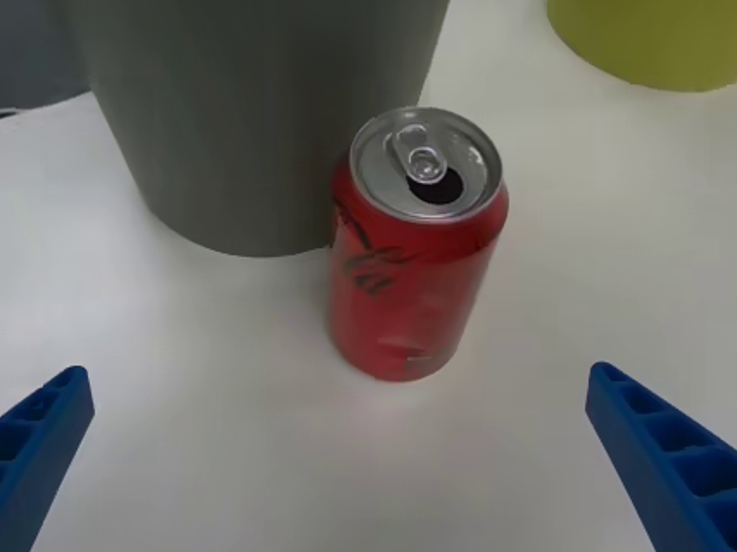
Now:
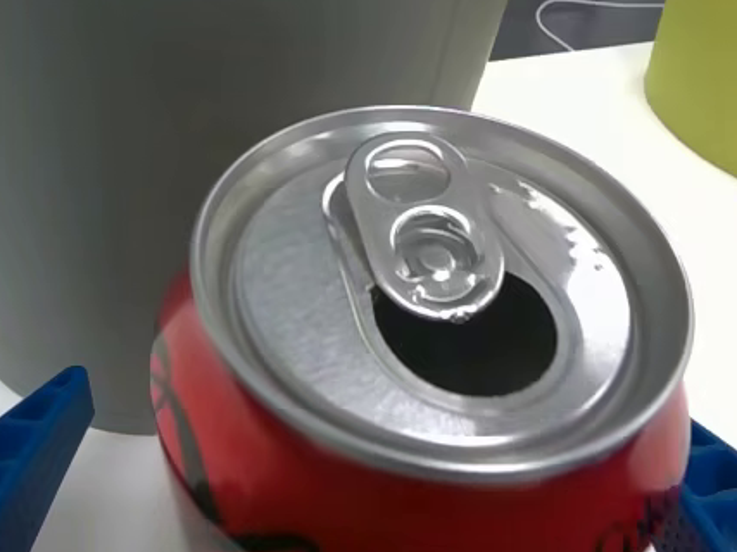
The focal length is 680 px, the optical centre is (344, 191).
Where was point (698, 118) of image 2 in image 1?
[576, 29]
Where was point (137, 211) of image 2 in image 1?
[285, 148]
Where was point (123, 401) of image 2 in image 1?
[262, 239]
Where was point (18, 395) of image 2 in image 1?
[198, 245]
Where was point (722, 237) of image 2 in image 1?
[587, 111]
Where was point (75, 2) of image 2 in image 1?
[274, 76]
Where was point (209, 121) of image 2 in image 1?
[320, 109]
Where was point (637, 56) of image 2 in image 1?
out of view
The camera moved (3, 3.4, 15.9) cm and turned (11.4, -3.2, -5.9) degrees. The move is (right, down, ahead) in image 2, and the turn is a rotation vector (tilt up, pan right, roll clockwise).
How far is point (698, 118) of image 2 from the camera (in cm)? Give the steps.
In image 1: (576, 29)
Lens distortion: small
With the camera's turn undone = (576, 29) rotated by (-11.4, 3.2, 5.9) degrees = (622, 191)
Disparity in x = 622 - 698 = -76 px
Pixels from centre = 622 - 344 = 278 px
Depth = (focal length * move right - pixels from centre * move ahead) / disparity = (680 * 3 - 278 * 15.9) / (-76) = (2040 - 4420.2) / (-76) = -2380.2 / (-76) = 31.3 cm
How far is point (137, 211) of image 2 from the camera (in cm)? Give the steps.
In image 1: (285, 148)
Lens distortion: small
With the camera's turn undone = (285, 148) rotated by (-11.4, 3.2, 5.9) degrees = (321, 280)
Disparity in x = 321 - 137 = 184 px
Pixels from centre = 321 - 344 = -23 px
Depth = (focal length * move right - pixels from centre * move ahead) / disparity = (680 * 3 - (-23) * 15.9) / 184 = (2040 - (-365.7)) / 184 = 2405.7 / 184 = 13.1 cm
